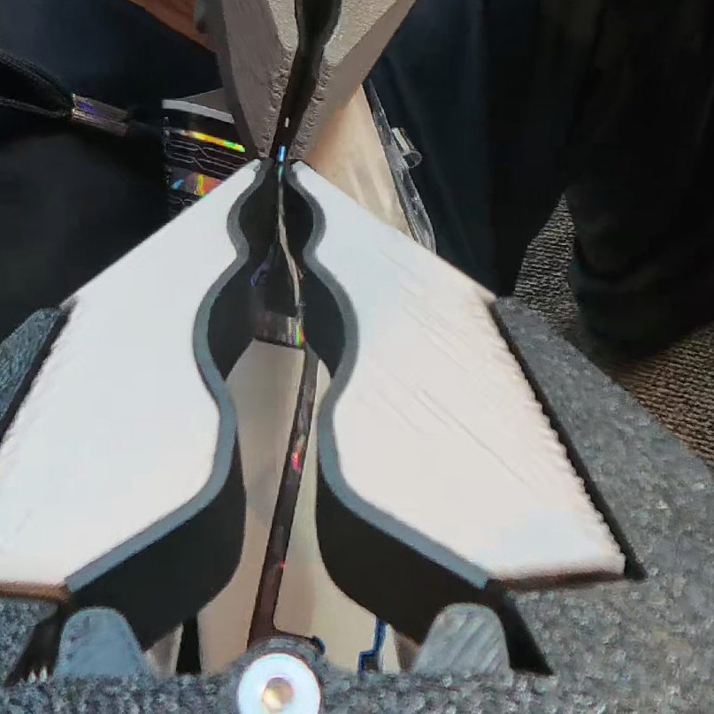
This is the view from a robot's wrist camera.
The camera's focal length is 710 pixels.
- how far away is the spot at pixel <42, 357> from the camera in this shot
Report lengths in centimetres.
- ~8.5 centimetres
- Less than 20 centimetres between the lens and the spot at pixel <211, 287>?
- yes
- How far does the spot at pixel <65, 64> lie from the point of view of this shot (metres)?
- ~0.201 metres
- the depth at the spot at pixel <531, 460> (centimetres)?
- ~8.0 centimetres
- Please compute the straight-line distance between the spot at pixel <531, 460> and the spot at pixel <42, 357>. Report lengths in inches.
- ~2.3 inches
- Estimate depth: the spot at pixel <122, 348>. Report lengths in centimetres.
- ~8.7 centimetres
